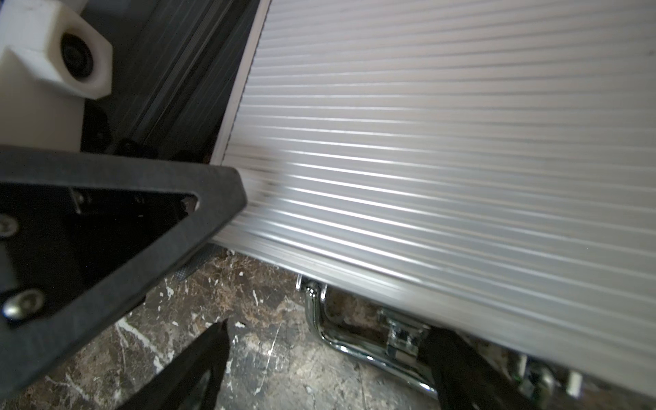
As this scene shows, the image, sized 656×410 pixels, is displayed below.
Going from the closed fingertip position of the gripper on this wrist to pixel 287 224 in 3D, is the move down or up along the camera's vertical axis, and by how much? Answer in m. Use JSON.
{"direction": "up", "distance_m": 0.043}

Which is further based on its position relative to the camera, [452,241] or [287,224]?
[287,224]

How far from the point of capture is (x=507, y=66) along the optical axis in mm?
80

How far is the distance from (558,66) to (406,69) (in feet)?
0.156

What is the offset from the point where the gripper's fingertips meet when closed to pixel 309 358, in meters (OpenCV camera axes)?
(-0.011, 0.038, 0.045)

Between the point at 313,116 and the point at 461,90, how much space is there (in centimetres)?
5.8

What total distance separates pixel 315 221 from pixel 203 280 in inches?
5.64

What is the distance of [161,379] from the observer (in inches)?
2.53

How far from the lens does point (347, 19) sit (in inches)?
4.29

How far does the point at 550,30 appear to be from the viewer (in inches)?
3.05

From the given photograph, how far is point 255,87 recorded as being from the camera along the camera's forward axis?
120 mm

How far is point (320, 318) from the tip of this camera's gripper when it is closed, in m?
0.045

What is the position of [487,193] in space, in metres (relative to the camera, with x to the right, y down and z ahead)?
(0.051, -0.003, 0.073)

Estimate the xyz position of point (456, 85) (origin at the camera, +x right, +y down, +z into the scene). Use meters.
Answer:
(0.048, -0.040, 0.084)

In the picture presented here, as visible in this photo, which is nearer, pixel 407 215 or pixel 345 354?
pixel 407 215

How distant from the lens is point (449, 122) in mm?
82

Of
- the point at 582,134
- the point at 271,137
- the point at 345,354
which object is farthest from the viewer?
the point at 345,354

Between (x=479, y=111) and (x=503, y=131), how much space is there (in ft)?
0.034

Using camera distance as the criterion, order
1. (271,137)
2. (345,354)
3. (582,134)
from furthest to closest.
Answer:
(345,354) → (271,137) → (582,134)

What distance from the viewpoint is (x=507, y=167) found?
2.86 inches

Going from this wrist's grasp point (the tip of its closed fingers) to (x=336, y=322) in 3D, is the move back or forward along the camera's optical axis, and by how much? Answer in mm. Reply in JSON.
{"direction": "forward", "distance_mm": 44}

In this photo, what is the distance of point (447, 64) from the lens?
3.44 inches

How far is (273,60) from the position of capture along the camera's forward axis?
120 mm

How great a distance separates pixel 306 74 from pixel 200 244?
8.4 cm

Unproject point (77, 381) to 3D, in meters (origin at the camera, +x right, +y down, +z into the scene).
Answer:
(-0.236, 0.157, 0.217)

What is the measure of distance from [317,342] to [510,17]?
0.170 m

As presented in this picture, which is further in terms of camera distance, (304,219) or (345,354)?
(345,354)
